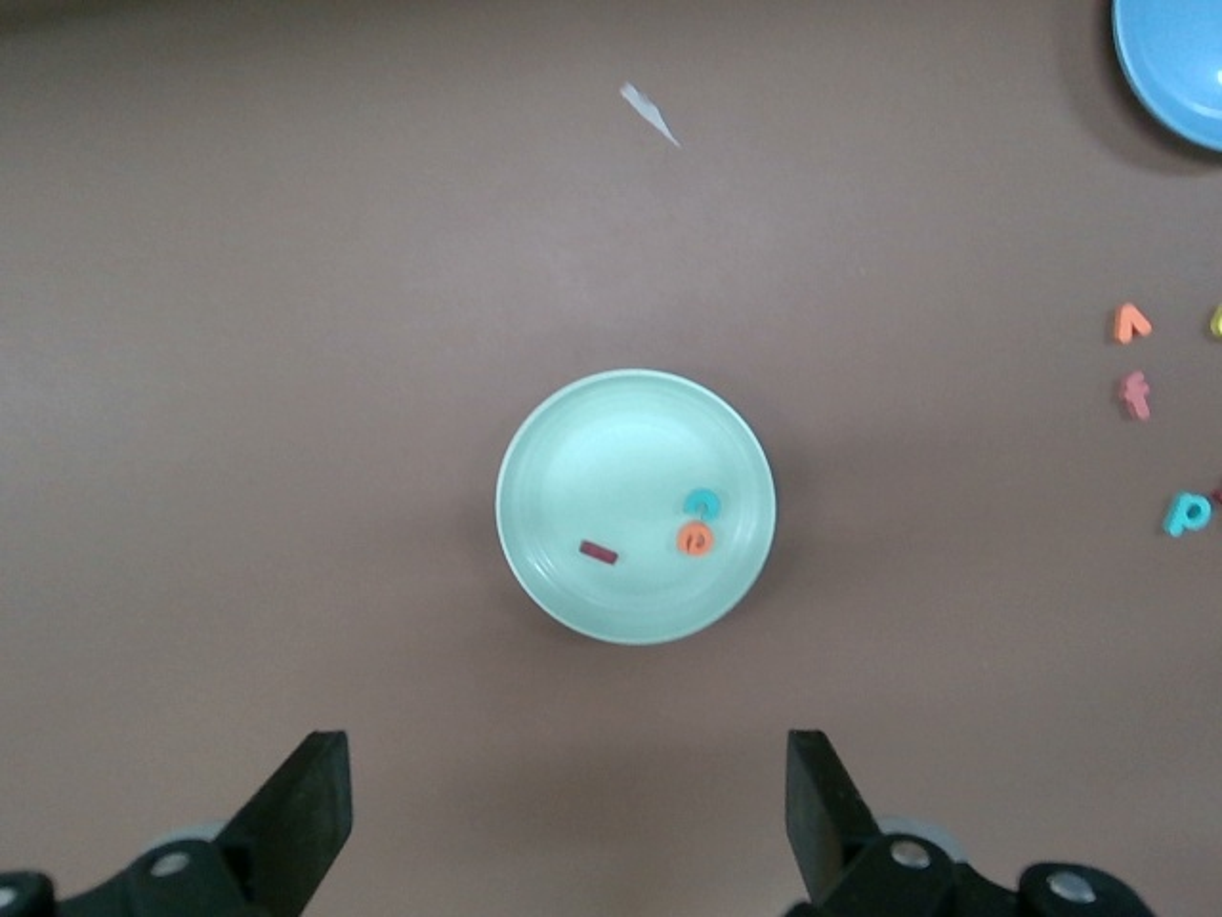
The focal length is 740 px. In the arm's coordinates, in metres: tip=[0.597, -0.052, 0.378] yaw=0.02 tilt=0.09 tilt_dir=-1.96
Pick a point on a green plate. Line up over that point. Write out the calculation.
Green plate: pixel (631, 457)
Where the gripper would land: (621, 462)
Error right in the image ≈ 0.007 m
Error up in the image ≈ 0.003 m
Image right, in the arm's axes = (cos(yaw), sin(yaw)) = (cos(0.02), sin(0.02)) = (1.000, 0.020)
Image up, in the arm's axes = (-sin(yaw), cos(yaw)) = (-0.020, 1.000)
Move = error right · image right + error up · image up = 0.007 · (1.000, 0.020) + 0.003 · (-0.020, 1.000) = (0.007, 0.003) m
New position = tip + move = (0.597, -0.052) + (0.007, 0.003) = (0.604, -0.049) m
Length of the move = √(0.007² + 0.003²) = 0.008 m
Lined up before moving (within 0.02 m)? 0.008 < 0.02, so yes
